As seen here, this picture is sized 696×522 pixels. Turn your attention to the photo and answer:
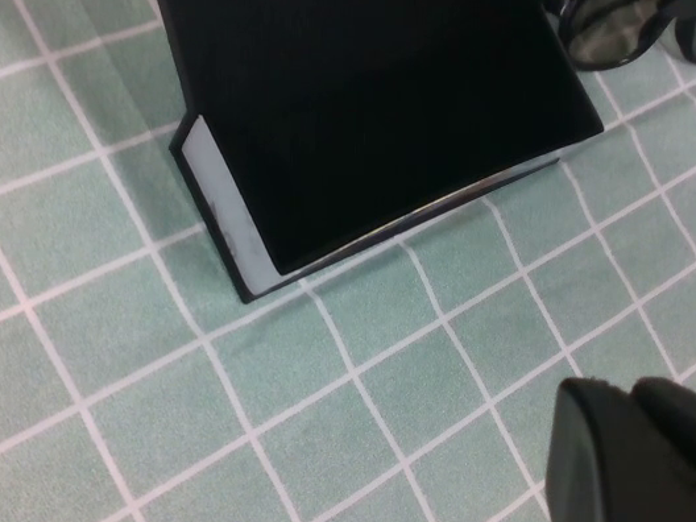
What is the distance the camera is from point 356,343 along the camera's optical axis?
31.1cm

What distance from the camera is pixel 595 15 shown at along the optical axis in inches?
14.62

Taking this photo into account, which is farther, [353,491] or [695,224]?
[695,224]

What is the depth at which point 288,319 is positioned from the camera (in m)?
0.303

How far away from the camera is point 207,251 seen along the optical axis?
29.8cm

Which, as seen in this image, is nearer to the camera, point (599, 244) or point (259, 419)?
point (259, 419)

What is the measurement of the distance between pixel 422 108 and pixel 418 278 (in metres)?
0.071

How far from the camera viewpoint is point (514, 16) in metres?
0.322

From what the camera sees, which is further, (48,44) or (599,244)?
(599,244)

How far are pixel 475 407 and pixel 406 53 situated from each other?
0.142 metres

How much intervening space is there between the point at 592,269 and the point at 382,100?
134 millimetres

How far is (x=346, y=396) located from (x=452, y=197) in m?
0.086

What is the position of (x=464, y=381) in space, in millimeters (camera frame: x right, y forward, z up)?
(47, 324, -49)

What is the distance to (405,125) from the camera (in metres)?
0.291

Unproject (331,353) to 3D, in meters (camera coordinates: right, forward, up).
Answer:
(-0.006, 0.306, -0.036)

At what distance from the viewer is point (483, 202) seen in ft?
1.139

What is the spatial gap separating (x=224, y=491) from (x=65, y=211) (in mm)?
115

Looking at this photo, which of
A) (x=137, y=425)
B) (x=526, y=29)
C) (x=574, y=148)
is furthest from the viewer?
(x=574, y=148)

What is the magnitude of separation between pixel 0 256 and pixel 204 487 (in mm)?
107

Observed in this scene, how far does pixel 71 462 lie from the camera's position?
264 millimetres

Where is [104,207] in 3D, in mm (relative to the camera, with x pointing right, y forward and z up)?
(-88, 287, 19)

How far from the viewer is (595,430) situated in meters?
0.093

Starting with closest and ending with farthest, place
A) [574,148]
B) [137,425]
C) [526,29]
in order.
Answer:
[137,425], [526,29], [574,148]
